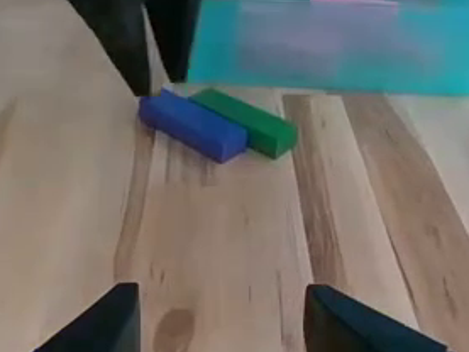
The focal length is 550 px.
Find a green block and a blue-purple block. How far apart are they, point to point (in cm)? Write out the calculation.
Green block: at (273, 134), depth ≈ 34.0 cm
Blue-purple block: at (171, 115), depth ≈ 35.3 cm
Difference across the image ≈ 6.4 cm
Depth difference = 35.3 - 34.0 = 1.3 cm
Distance = √(difference across the image² + depth difference²) = √(6.4² + 1.3²) = 6.5 cm
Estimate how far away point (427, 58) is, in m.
0.387
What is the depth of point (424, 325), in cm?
24.7
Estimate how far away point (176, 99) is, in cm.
36.8
